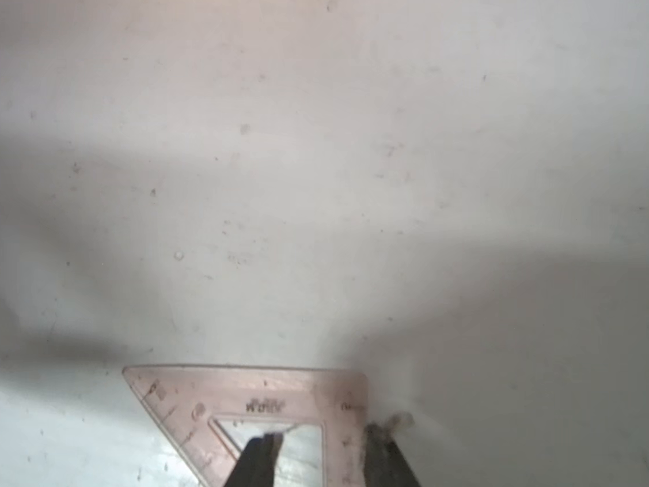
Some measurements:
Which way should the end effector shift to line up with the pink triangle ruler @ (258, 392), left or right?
left

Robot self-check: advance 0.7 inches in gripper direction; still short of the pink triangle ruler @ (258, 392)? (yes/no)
Yes

